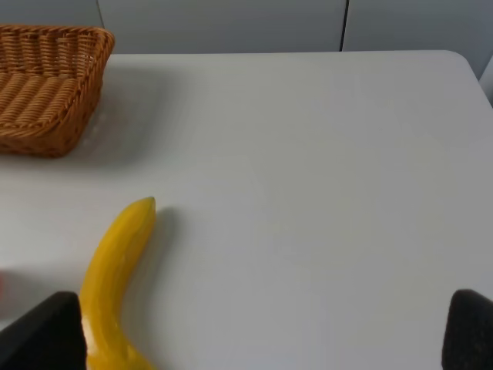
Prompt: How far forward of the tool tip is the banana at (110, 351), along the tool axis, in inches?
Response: Approx. 6.9 in.

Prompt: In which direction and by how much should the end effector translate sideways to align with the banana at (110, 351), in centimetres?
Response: 9.7 cm left, more or less.

